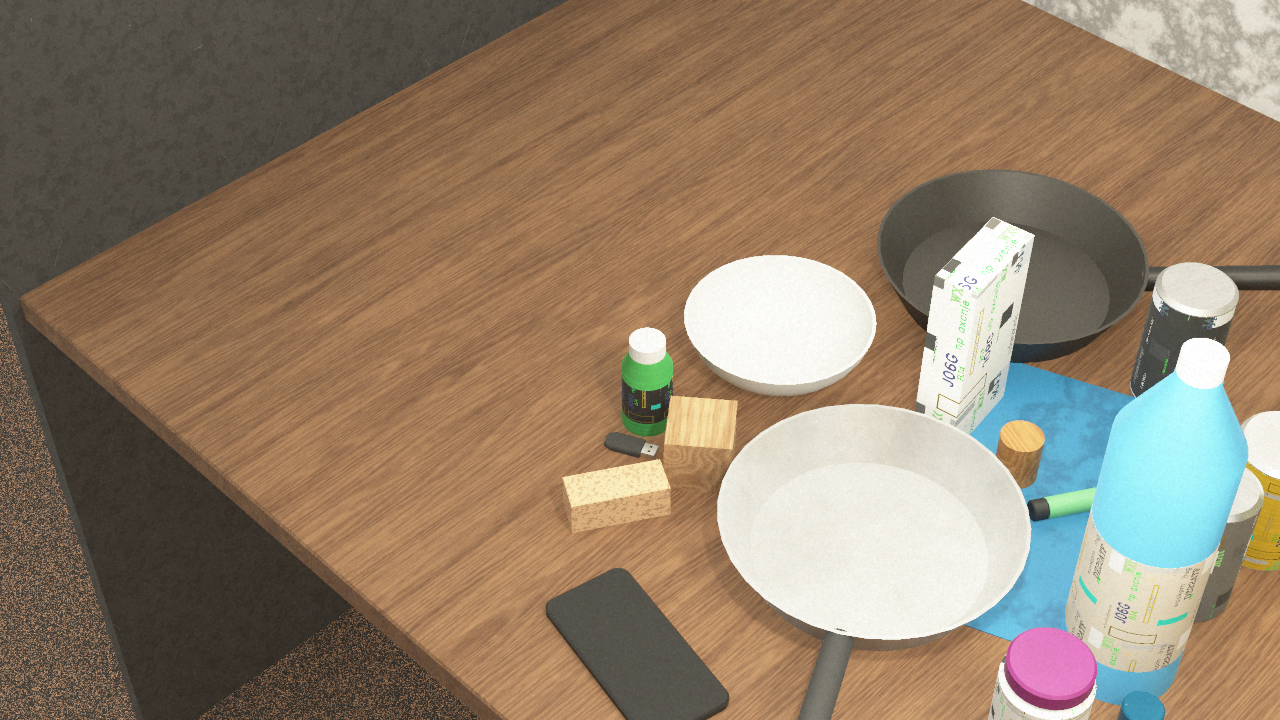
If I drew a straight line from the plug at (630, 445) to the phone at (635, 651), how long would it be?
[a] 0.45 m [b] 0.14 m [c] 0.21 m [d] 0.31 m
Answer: c
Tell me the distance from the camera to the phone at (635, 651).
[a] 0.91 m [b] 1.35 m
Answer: b
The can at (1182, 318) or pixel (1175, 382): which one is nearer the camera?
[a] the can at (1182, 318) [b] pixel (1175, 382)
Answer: b
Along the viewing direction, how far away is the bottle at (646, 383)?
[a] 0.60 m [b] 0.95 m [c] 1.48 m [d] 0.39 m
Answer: c
